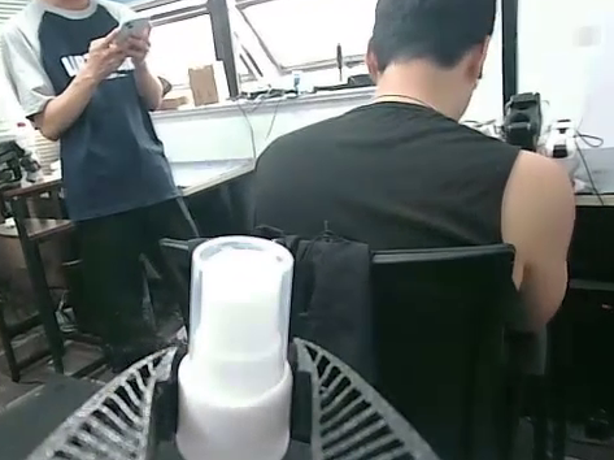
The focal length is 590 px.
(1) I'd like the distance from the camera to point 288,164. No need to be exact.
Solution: roughly 829 mm
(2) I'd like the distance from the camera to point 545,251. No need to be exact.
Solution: roughly 731 mm
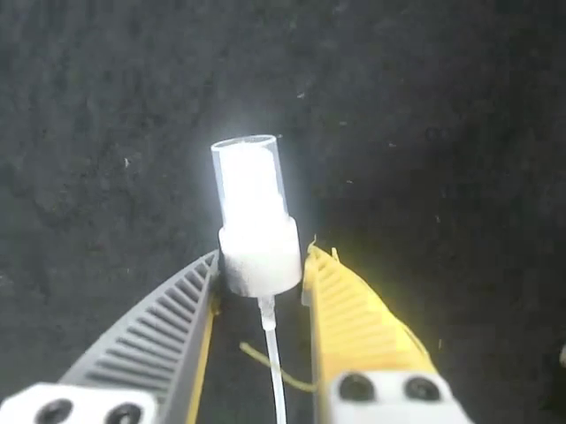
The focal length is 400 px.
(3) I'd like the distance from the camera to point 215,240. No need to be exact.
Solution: roughly 148 mm
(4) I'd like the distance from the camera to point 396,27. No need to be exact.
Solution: roughly 118 mm
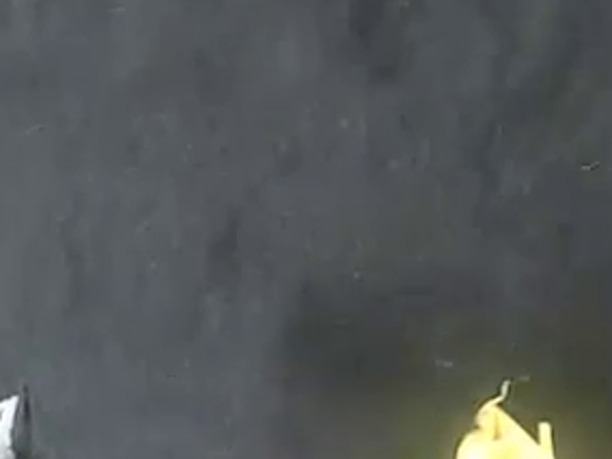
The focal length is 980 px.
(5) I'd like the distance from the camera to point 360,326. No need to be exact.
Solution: roughly 166 mm
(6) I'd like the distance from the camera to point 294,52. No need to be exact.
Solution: roughly 176 mm
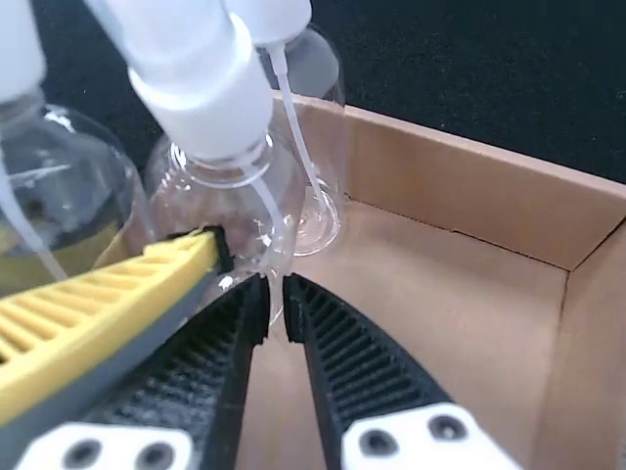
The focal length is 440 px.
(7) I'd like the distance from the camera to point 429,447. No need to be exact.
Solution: roughly 75 mm
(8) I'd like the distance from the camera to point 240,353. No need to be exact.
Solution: roughly 103 mm
